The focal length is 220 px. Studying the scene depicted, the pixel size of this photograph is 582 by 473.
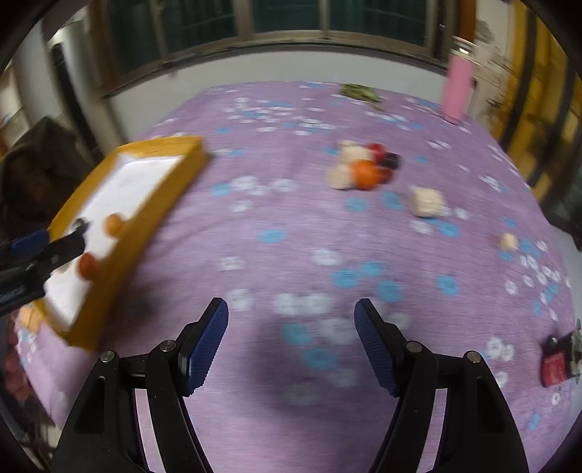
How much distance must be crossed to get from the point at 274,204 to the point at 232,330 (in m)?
0.14

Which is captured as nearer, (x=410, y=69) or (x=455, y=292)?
(x=455, y=292)

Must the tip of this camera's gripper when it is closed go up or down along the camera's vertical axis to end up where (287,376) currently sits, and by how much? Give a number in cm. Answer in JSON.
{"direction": "down", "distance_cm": 5.9}

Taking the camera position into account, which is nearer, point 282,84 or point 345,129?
point 345,129

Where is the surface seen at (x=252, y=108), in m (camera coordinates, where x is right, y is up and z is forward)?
(-0.079, 0.293, 0.421)

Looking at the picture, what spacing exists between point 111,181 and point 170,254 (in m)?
0.27

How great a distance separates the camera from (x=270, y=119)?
1.233ft

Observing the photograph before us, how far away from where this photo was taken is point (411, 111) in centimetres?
40.7

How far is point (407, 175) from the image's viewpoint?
0.26 metres

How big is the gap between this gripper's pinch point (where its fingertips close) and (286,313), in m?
0.04

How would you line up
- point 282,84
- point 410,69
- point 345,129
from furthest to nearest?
point 410,69 → point 282,84 → point 345,129

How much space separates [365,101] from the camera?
0.43m

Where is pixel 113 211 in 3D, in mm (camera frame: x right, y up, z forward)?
(-266, 48, 259)

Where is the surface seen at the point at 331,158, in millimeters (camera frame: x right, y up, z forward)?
(56, 113, 282)

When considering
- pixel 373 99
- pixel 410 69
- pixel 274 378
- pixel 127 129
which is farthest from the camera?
pixel 127 129

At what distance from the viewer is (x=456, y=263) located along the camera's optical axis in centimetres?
18.0

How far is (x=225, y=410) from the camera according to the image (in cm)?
12.3

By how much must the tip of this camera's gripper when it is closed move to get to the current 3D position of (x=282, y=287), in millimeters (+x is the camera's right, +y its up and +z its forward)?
(-7, 0, 52)

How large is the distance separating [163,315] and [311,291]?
13.2cm

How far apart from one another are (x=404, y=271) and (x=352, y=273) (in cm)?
5.0

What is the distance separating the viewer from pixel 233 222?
0.23 metres

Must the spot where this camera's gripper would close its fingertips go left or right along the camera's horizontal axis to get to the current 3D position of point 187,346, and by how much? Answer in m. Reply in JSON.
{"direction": "left", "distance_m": 0.039}

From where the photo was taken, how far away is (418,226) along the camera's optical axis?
210mm

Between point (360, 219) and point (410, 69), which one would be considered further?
point (410, 69)

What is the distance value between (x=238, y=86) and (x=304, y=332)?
0.66 m

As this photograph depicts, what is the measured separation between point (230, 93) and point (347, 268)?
21.45 inches

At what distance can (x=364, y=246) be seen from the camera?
0.20 metres
